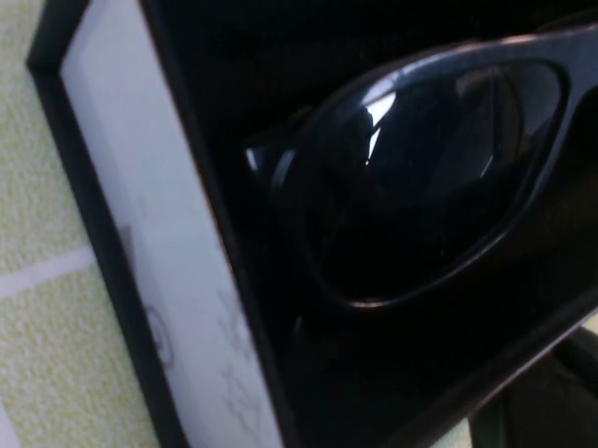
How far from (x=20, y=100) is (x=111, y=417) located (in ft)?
0.17

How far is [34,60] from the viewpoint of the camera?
0.09 m

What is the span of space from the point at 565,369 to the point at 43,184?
0.09 meters

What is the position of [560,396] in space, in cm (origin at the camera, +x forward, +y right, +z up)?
(8.2, 3.8, -2.4)

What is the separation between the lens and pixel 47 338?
8.9 centimetres

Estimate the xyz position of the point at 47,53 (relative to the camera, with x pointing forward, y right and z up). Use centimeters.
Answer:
(8.5, -3.7, 2.7)

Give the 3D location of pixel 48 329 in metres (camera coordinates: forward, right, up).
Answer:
(0.090, -0.039, -0.016)

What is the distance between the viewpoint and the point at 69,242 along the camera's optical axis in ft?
0.30

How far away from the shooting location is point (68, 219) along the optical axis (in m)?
0.09

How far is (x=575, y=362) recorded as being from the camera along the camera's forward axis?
0.09 meters

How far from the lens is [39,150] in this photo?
0.09 metres

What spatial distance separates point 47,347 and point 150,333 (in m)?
0.02

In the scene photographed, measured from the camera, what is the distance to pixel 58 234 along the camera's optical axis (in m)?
0.09

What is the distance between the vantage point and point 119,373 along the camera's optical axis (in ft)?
0.31

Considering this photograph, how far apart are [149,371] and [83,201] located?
2.9cm

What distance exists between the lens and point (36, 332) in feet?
0.29

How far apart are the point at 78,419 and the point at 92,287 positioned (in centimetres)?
2.1
